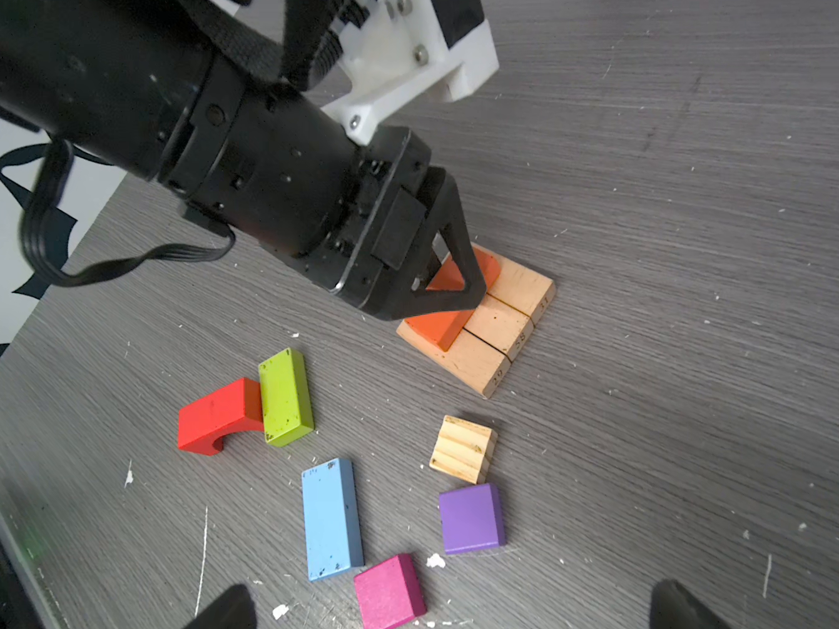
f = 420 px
Which is closer: the tan cube seen at (463,448), the red arch seen at (216,419)? the tan cube
Find the true width of the purple cube seen at (471,516). 3 cm
What gripper opening do I need for the magenta cube seen at (388,595)? 3 cm
